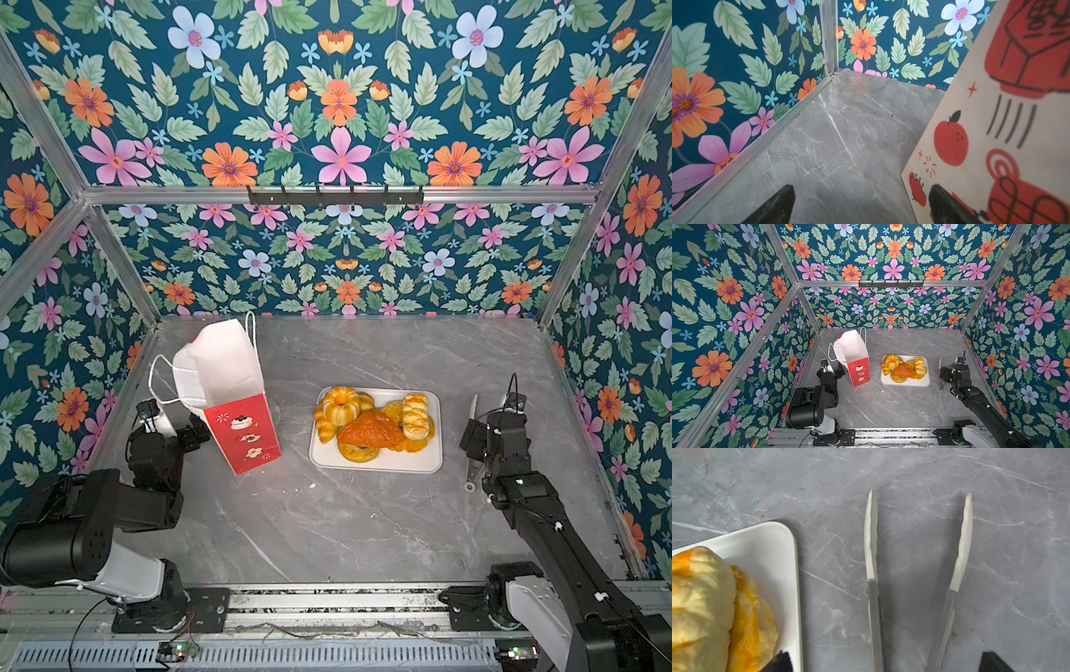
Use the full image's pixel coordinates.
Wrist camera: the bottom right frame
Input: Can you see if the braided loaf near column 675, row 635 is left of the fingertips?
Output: yes
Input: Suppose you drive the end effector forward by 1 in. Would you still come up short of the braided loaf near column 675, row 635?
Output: yes
